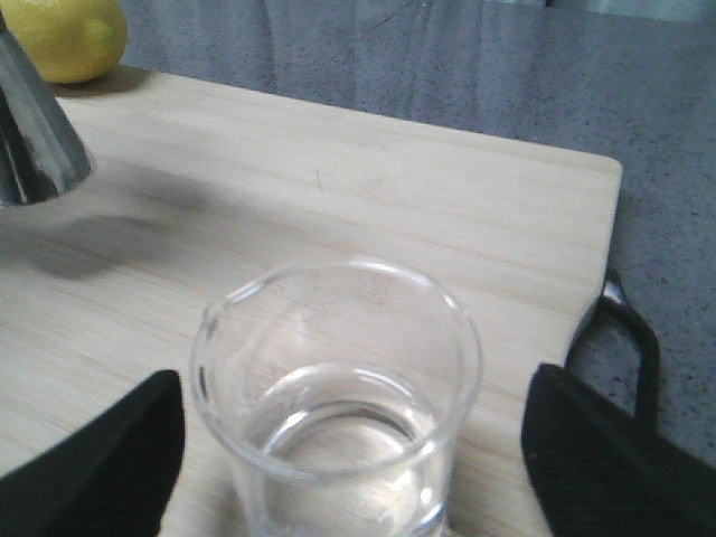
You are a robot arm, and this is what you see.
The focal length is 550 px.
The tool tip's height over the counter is 4.8 cm.
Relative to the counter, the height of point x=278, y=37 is 0.0 cm.
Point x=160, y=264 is 1.6 cm above the counter.
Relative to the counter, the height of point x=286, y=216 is 1.6 cm.
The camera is 14.6 cm above the counter.
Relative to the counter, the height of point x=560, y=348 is 1.8 cm.
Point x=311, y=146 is 1.6 cm above the counter.
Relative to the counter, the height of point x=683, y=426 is 0.0 cm.
